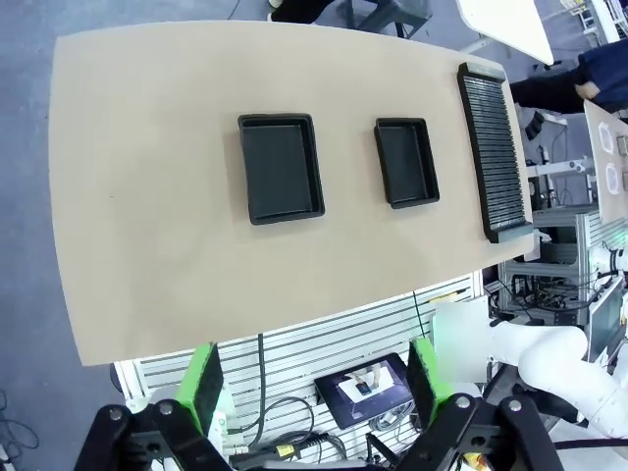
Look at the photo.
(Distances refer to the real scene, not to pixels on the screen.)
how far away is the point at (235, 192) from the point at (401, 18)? roughly 138.7 cm
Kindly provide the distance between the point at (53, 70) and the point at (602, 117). roughly 218.6 cm
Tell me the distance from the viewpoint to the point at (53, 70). roughly 45.0 cm
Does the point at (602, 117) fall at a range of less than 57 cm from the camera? nope
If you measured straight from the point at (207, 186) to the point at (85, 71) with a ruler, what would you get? roughly 31.8 cm
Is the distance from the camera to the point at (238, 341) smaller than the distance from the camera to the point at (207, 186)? nope
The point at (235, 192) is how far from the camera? roughly 60.1 cm
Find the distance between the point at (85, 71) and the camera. roughly 47.8 cm
